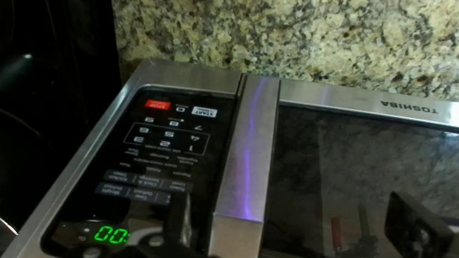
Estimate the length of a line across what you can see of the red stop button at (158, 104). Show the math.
True size: about 2.1 cm
Opposite edges: (145, 103), (170, 106)
Size in pixels = sqrt((170 - 145)^2 + (106 - 103)^2) = 25 px
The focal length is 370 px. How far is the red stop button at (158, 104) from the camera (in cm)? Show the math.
Depth = focal length * true size / size in pixels = 370 * 2.1 / 25 = 31.1 cm
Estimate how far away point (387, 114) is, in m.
0.30
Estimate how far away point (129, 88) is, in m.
0.31
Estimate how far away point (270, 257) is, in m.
0.20
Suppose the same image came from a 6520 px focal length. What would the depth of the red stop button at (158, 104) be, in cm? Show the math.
Depth = focal length * true size / size in pixels = 6520 * 2.1 / 25 = 547.7 cm
